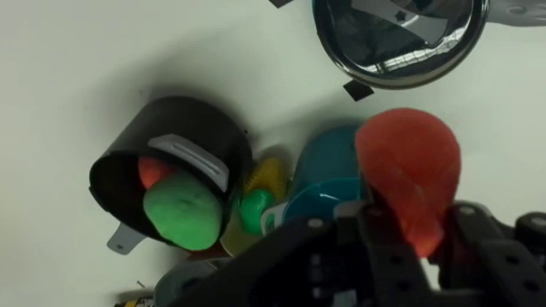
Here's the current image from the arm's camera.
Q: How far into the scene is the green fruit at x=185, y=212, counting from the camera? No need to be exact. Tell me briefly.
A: Somewhere near 0.34 metres.
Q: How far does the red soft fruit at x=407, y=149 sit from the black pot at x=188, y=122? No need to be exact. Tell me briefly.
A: Looks like 0.23 metres.
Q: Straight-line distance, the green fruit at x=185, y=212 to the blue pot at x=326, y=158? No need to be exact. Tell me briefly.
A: Somewhere around 0.12 metres.
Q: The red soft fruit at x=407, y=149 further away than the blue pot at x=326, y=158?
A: No
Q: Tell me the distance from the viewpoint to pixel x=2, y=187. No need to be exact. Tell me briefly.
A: Approximately 0.51 metres.
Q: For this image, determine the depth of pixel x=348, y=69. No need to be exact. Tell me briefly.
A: About 0.30 metres.
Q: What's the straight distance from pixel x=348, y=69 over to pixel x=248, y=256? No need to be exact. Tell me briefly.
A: Approximately 0.22 metres.
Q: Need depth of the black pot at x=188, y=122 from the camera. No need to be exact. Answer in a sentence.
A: The camera is 0.34 metres from the black pot at x=188, y=122.
